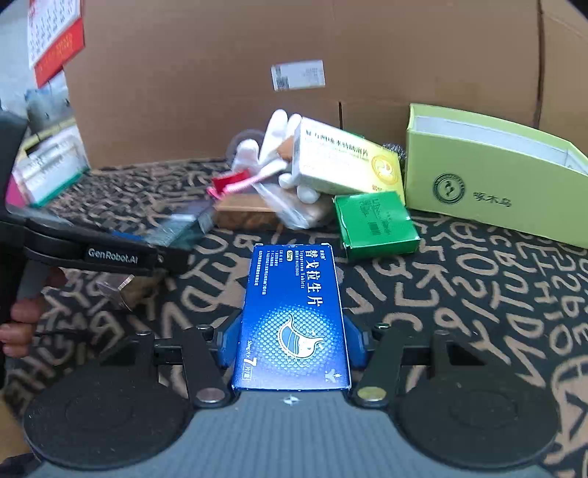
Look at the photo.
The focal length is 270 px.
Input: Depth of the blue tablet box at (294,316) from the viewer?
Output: 12.2 cm, roughly.
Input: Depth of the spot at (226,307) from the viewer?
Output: 19.0 cm, roughly.
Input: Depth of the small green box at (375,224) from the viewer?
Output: 21.5 cm, roughly.
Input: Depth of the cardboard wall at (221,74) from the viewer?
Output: 36.8 cm, roughly.
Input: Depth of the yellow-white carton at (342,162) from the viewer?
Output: 24.4 cm, roughly.
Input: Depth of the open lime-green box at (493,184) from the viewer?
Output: 20.6 cm, roughly.
